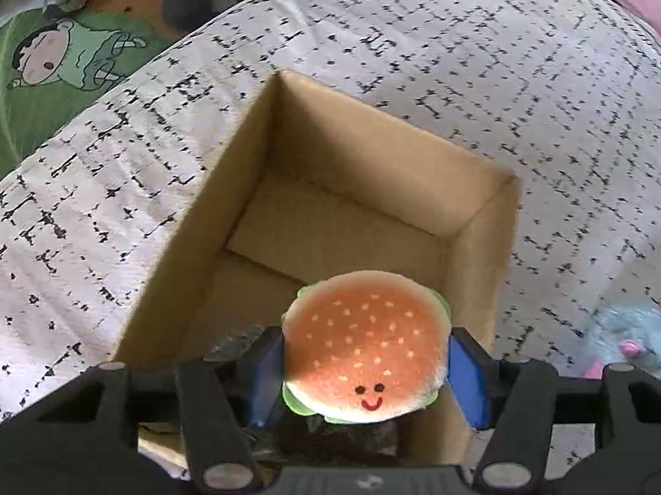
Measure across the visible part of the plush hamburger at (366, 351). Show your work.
Real size ≈ 4.6 cm
Opposite edges: (366, 270), (366, 423)
Apparent size = 423 - 270 = 153 px
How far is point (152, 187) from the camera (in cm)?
29.3
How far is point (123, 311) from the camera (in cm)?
25.8
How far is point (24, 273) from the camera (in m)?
0.24
